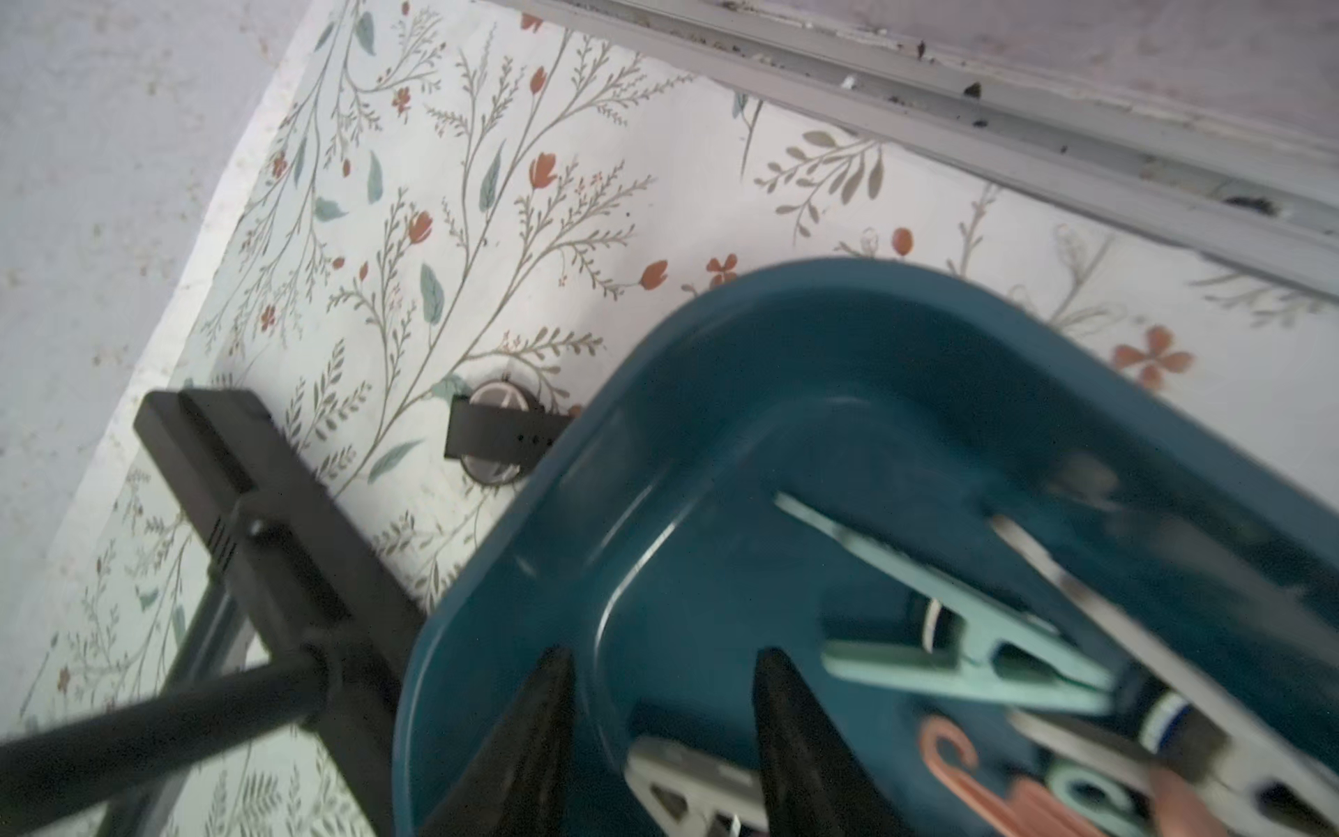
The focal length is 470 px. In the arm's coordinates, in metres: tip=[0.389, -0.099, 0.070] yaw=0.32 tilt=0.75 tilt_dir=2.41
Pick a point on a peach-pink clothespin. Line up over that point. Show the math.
Peach-pink clothespin: at (1025, 806)
Where the gripper would land: (738, 619)
Error right in the picture: about 0.067 m
Error up in the picture: about -0.032 m
Picture right, in the arm's axes = (cos(yaw), sin(yaw)) = (cos(0.32), sin(0.32)) = (0.949, 0.315)
Picture up, in the arm's axes = (-sin(yaw), cos(yaw)) = (-0.315, 0.949)
Move = error right * picture right + error up * picture up = 0.067 * (0.949, 0.315) + (-0.032) * (-0.315, 0.949) = (0.074, -0.009) m
Goal = tip + move = (0.389, -0.099) + (0.074, -0.009) = (0.463, -0.108) m
Length of the move = sqrt(0.074^2 + (-0.009)^2) = 0.075 m
Already lined up (within 0.02 m)? 0.075 >= 0.02, so no
